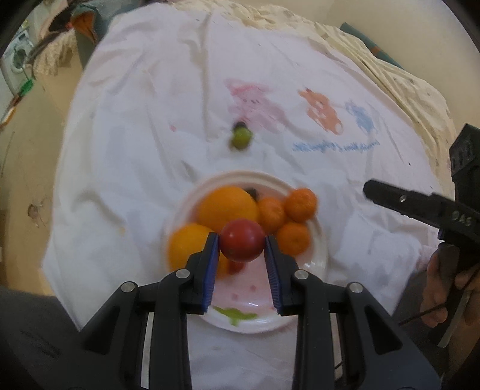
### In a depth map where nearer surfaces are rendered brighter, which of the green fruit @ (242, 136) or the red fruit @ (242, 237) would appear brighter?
The red fruit

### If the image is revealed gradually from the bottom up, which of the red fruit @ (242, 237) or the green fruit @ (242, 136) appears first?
The red fruit

